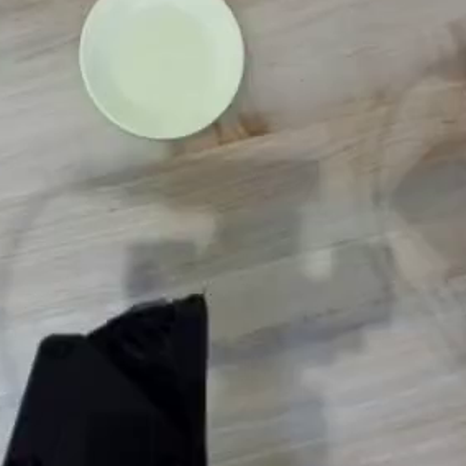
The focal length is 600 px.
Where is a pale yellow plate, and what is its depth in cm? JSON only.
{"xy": [164, 51], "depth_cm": 42.3}
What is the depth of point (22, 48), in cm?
42.2
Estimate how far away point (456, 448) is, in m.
0.461
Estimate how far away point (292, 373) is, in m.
0.450
